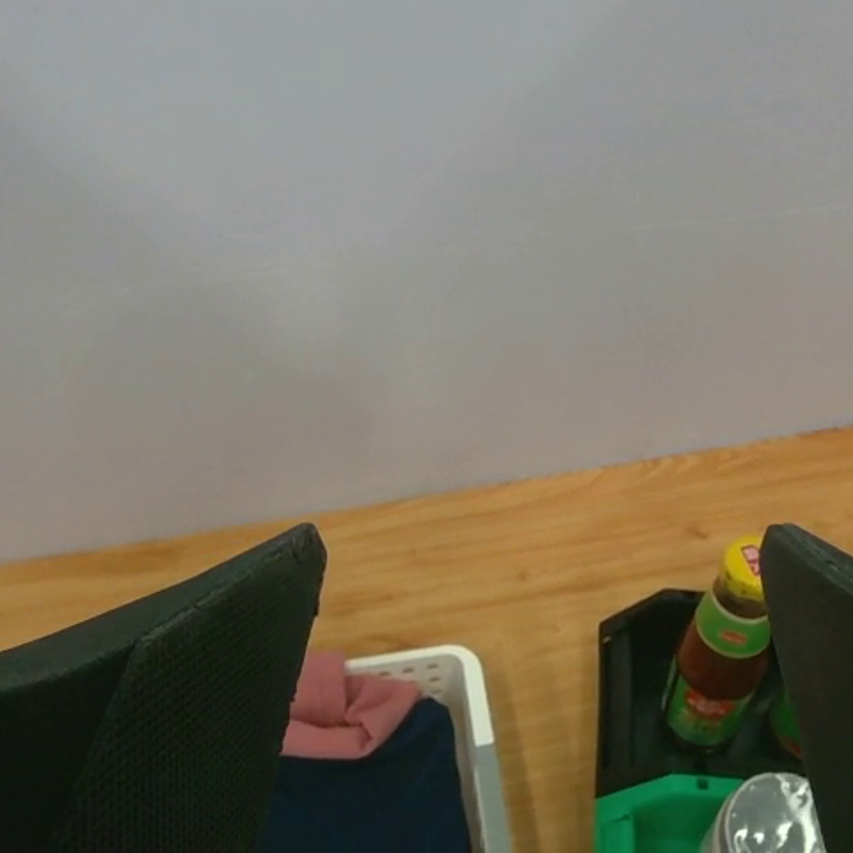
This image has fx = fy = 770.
Operator: How far should the end effector advance along its axis to be level with the pink cloth seen at 349,709 in cm?
Robot: 8.1 cm.
Operator: How far should the end effector advance along its axis to be level with the navy cloth seen at 381,800 in cm?
Robot: 3.4 cm.
Operator: left or right of the gripper, the pink cloth seen at 349,709?
Robot: Left.
Operator: Should the TCP slide left or right to align with the navy cloth seen at 381,800?
Robot: Left.
